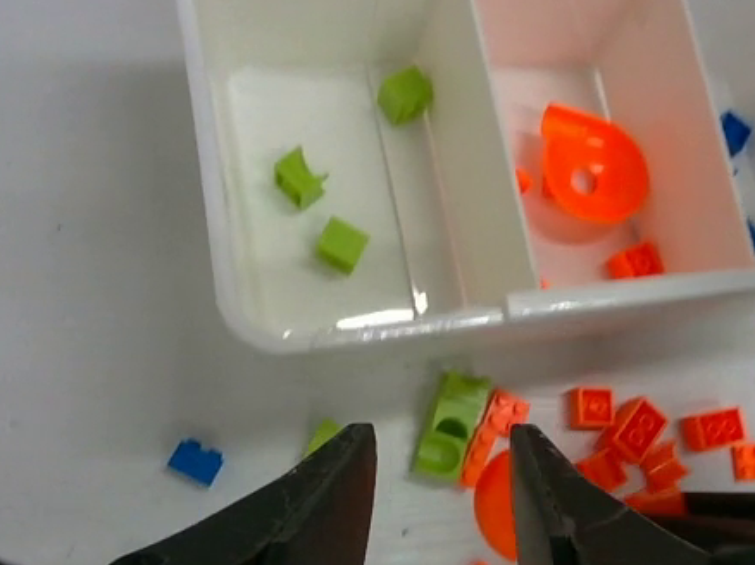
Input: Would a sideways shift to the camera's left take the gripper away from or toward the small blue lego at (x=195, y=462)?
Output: toward
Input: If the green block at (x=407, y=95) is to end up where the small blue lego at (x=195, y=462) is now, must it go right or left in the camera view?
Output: left
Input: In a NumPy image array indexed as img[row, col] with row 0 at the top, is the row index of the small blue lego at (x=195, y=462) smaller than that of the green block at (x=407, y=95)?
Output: no
